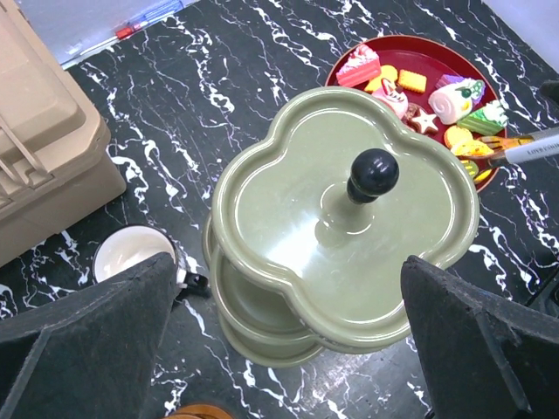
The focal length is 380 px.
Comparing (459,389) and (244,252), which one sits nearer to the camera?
(459,389)

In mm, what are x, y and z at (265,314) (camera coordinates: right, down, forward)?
(-12, 100, 359)

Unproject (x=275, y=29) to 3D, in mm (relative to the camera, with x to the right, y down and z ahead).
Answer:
(-6, -304, 637)

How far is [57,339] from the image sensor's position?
0.077m

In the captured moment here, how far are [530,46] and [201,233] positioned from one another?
0.689 metres

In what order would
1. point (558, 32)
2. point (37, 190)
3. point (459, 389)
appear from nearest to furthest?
point (459, 389) < point (37, 190) < point (558, 32)

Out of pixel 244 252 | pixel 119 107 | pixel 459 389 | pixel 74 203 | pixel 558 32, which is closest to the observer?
pixel 459 389

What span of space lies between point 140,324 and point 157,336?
1.8 centimetres

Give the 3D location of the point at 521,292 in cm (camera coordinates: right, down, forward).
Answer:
(35.8, 12.3, 54.1)

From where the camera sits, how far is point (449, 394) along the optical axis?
0.337ft

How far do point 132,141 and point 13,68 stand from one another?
0.223 m

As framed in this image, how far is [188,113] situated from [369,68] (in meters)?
0.289

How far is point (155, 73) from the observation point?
1.931ft

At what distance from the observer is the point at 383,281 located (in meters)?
0.275

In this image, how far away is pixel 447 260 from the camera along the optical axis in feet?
0.902

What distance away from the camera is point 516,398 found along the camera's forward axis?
0.071 meters

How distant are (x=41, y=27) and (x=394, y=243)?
56.1 cm

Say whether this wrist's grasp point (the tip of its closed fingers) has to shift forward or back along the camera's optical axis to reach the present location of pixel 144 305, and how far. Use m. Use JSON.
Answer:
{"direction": "back", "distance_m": 0.029}

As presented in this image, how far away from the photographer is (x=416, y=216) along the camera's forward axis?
0.964 ft

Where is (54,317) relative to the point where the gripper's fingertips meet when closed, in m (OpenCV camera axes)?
(-0.053, 0.005, -0.065)

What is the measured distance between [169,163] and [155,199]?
0.185 feet

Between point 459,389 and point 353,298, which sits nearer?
point 459,389

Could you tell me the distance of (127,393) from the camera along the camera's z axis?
0.108 m

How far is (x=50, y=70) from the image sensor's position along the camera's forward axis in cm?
34.6

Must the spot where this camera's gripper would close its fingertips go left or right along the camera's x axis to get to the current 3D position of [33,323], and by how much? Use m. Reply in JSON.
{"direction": "left", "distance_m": 0.055}

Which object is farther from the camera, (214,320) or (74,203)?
(214,320)

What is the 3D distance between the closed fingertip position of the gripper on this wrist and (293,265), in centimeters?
12.5
